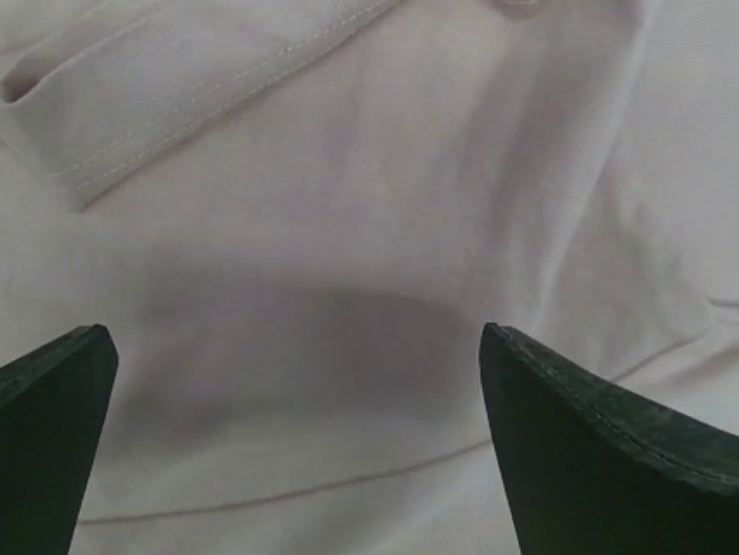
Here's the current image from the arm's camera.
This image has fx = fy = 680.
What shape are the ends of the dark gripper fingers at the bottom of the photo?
They are tapered with rounded tips.

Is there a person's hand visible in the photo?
No, there is no person's hand in view.

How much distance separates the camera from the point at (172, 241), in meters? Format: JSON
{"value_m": 0.168}

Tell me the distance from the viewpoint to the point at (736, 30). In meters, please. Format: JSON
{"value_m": 0.174}

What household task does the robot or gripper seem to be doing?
Handling or folding laundry

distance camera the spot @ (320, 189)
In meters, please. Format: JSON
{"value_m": 0.170}

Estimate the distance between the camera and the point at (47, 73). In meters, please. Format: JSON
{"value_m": 0.156}

